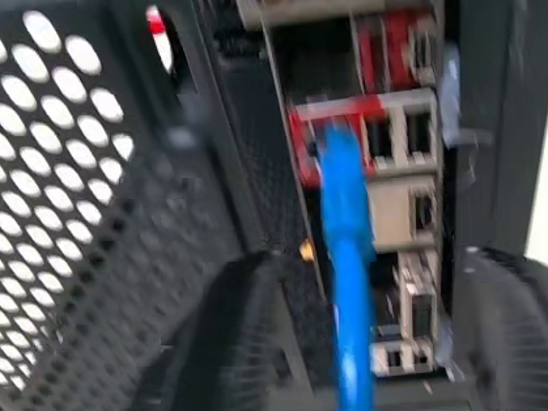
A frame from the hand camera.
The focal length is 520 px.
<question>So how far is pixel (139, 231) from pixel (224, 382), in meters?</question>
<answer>Approx. 0.081 m.</answer>
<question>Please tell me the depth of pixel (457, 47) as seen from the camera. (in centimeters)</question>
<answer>Approx. 10.5 cm.</answer>
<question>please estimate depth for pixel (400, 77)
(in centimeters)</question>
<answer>Approx. 11.0 cm.</answer>
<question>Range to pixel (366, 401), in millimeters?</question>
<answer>Approx. 77 mm.</answer>
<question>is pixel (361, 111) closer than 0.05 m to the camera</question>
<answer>No.</answer>
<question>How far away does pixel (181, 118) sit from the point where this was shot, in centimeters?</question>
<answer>Approx. 11.8 cm.</answer>
